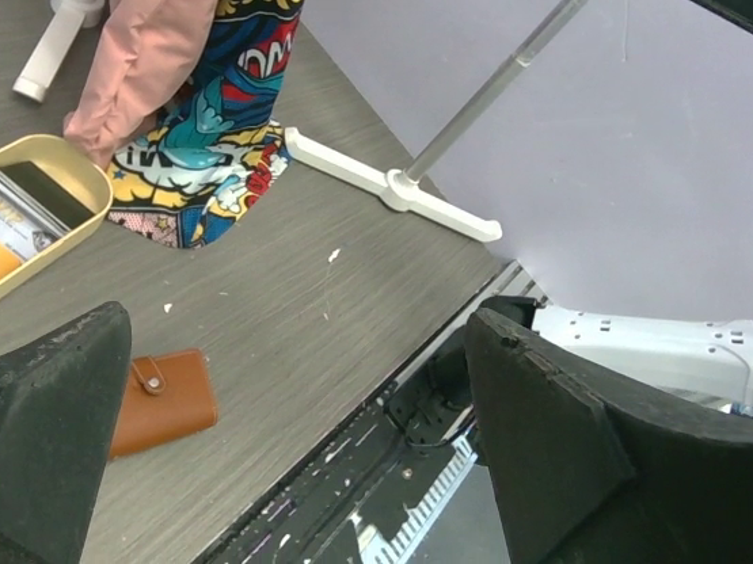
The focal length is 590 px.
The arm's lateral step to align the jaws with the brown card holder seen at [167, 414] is 108mm to the left.
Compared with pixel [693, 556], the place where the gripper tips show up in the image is higher.
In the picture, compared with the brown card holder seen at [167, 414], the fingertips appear higher.
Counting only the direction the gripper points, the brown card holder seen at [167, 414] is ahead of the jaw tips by 115mm.
